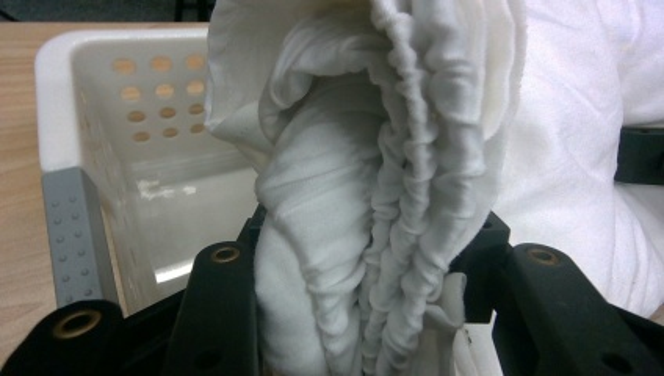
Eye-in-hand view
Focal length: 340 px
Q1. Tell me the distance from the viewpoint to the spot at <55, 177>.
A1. 10 centimeters

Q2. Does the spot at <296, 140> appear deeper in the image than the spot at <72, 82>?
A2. no

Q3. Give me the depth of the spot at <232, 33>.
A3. 9 centimeters

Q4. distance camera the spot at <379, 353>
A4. 8 centimeters

